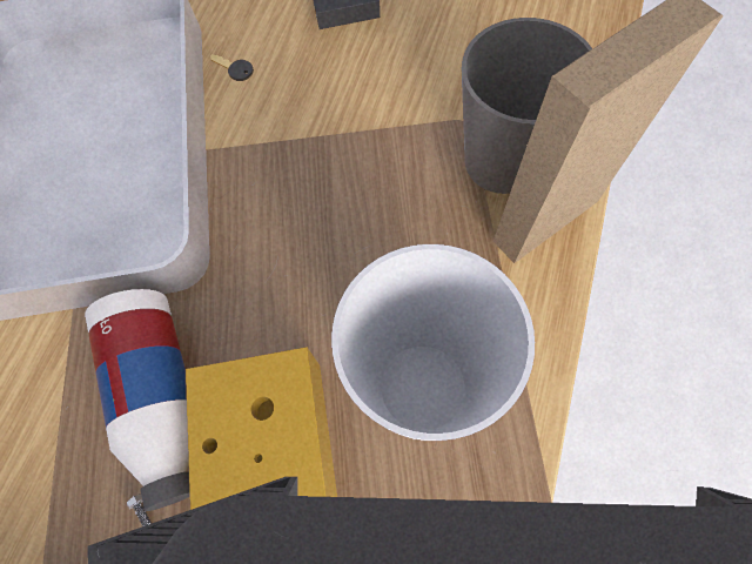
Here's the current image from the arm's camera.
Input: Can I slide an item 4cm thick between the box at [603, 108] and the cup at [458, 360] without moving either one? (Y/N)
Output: Y
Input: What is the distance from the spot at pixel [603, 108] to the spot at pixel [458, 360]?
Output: 18cm
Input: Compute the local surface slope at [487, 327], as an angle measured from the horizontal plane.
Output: 84 deg
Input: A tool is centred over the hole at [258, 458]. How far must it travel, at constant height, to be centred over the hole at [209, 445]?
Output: 3cm
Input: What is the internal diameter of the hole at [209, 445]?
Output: 1cm
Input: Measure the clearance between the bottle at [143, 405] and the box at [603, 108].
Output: 24cm
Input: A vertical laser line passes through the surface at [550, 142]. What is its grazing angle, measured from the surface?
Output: 0 deg
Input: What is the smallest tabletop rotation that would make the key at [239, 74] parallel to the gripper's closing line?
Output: 40 deg
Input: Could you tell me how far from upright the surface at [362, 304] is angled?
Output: 5 deg
